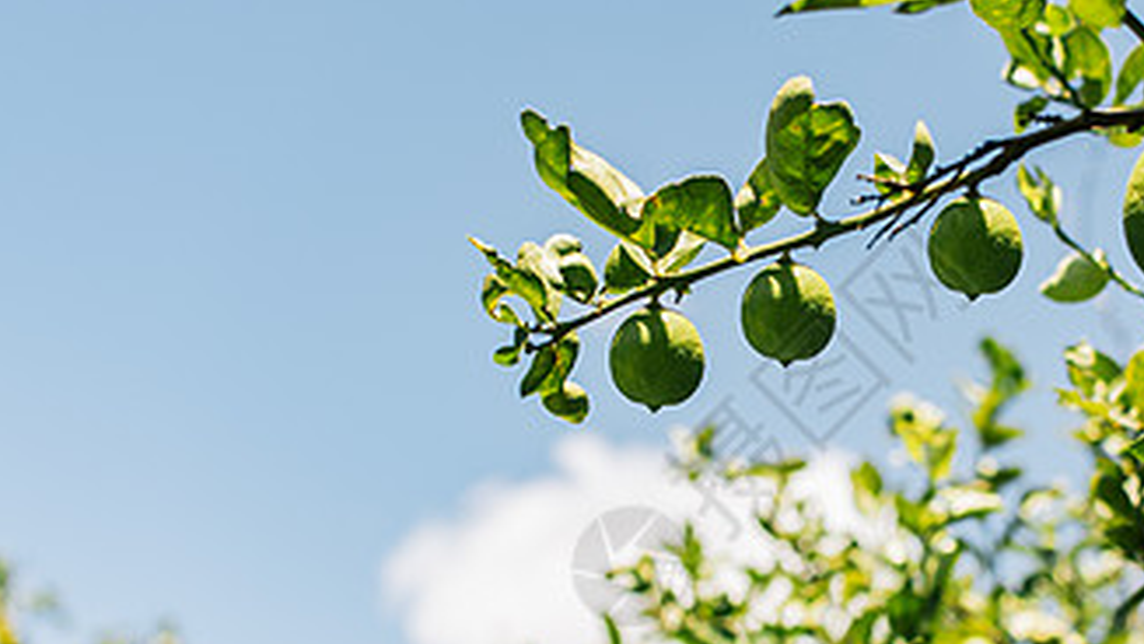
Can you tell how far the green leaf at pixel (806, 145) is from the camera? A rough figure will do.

Roughly 24 inches

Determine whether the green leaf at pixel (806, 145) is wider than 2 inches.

No

